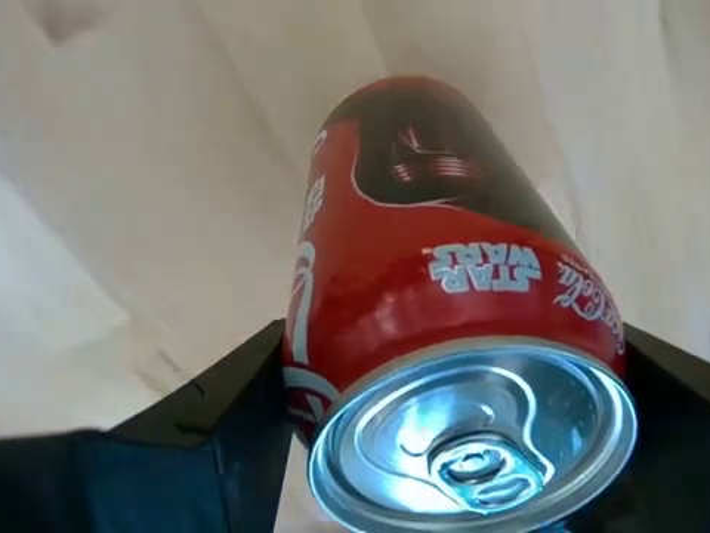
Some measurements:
What's the front-to-back distance from the spot at pixel (x=432, y=111) to the spot at pixel (x=203, y=205), relative to the camera? -> About 6.5 cm
Find the distance between the spot at pixel (x=468, y=486) and the camera. -> About 7.5 cm
How far does the spot at pixel (x=373, y=292) lie from the point of view of this shot? -> About 7.0 cm
